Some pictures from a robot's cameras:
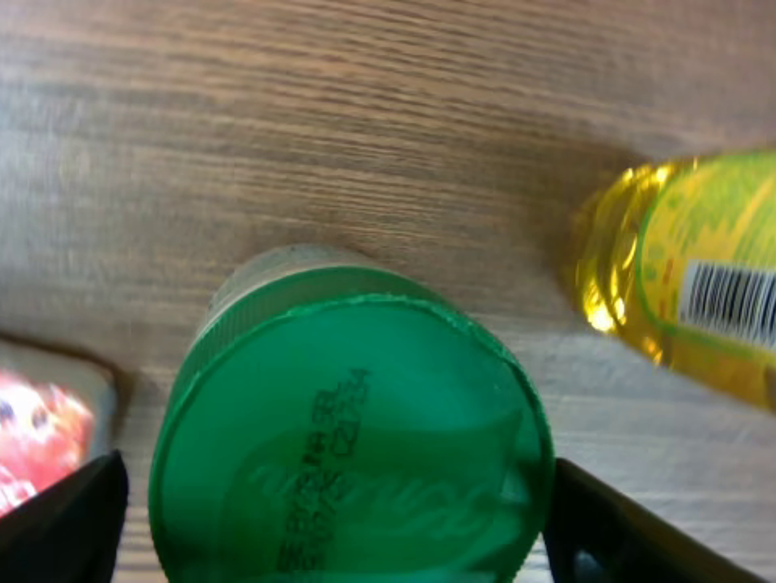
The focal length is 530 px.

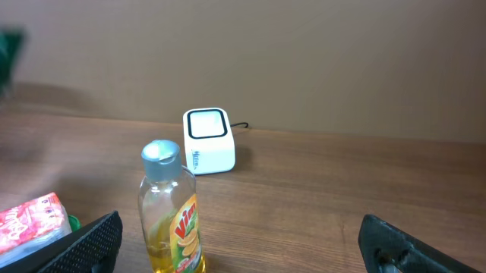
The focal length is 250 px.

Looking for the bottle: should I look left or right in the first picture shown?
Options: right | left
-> right
